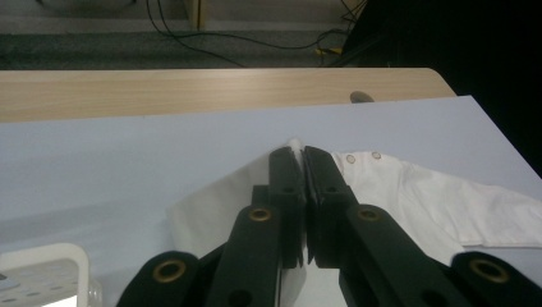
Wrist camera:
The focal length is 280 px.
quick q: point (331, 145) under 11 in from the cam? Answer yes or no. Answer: no
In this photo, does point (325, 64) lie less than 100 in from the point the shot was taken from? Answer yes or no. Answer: yes
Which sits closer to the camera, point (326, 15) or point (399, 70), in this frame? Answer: point (399, 70)
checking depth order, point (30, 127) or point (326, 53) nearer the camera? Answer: point (30, 127)
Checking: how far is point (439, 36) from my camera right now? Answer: 44.1 in
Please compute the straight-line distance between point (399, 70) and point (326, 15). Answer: 59.8 in
